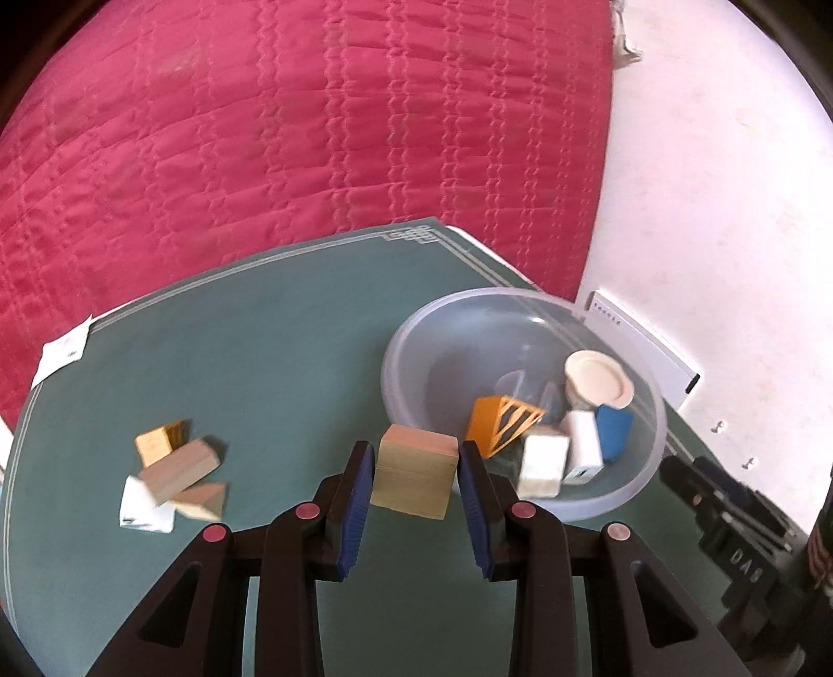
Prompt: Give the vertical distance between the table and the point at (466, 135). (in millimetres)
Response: about 164 millimeters

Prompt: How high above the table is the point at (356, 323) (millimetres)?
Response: about 0 millimeters

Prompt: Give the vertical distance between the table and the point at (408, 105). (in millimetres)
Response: about 216 millimeters

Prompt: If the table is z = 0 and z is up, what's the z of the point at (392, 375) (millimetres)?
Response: about 33 millimeters

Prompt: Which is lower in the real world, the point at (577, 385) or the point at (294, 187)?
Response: the point at (577, 385)

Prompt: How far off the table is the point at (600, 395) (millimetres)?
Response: about 22 millimeters

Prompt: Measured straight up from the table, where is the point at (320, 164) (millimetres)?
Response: about 123 millimeters

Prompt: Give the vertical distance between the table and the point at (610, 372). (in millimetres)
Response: about 22 millimeters

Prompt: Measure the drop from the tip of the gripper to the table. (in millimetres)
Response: about 78 millimeters

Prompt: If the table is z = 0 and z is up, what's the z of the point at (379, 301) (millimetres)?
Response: about 0 millimeters

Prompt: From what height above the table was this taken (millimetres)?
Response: about 194 millimeters

